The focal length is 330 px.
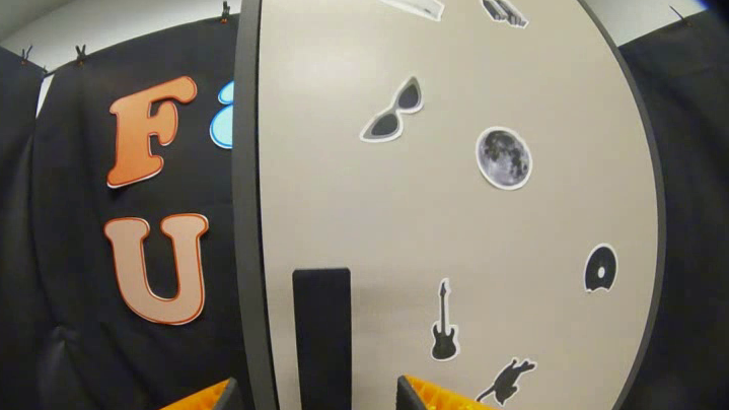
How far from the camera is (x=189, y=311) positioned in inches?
27.47

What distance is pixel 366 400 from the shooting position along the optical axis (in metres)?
0.18

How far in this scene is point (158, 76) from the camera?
769 millimetres

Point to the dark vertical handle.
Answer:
[321,359]

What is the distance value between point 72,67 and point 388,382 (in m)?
1.42

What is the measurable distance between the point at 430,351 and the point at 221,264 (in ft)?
2.11

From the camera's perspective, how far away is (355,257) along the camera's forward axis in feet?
0.63

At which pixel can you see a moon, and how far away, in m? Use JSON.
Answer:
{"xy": [504, 158], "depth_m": 0.208}

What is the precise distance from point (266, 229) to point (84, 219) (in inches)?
35.55

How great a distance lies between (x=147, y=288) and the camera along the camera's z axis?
0.70m

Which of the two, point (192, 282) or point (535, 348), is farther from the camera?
point (192, 282)

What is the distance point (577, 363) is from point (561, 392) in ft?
0.10

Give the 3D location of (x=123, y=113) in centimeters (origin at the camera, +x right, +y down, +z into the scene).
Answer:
(-68.1, -34.0, 75.1)

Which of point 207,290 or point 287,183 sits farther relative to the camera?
point 207,290

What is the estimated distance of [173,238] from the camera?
28.10 inches

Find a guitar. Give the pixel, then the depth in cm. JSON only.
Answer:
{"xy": [443, 336], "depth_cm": 19.3}

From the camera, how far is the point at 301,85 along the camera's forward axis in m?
0.20

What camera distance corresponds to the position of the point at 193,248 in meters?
0.71

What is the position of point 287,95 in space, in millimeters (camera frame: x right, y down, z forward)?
(-46, -80, 196)

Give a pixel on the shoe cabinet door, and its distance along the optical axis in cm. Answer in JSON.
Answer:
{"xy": [453, 253], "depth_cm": 19.8}
